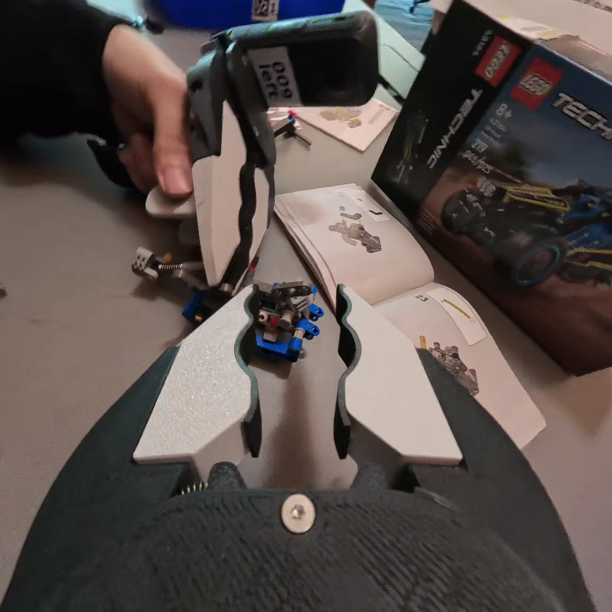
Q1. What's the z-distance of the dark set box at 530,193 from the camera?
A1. ~0.209m

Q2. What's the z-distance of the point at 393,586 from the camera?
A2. ~0.041m

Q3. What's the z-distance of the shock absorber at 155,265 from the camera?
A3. ~0.179m

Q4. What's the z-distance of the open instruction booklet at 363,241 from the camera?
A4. ~0.248m

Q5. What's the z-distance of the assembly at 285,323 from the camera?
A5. ~0.165m

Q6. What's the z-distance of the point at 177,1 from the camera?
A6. ~0.379m

